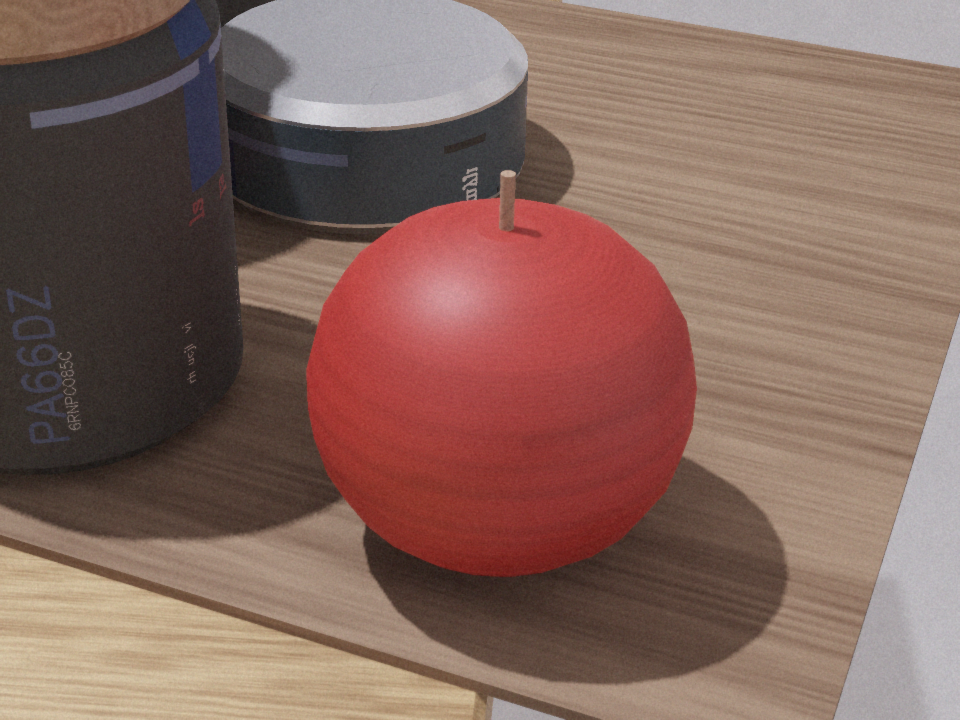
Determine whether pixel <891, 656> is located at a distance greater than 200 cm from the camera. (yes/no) no
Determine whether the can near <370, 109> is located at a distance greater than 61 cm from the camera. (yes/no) no
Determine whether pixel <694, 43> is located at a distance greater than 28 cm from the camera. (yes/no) yes
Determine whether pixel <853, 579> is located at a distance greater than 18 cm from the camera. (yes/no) yes
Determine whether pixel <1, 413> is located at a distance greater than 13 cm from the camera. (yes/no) yes
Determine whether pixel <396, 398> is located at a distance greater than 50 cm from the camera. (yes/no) no
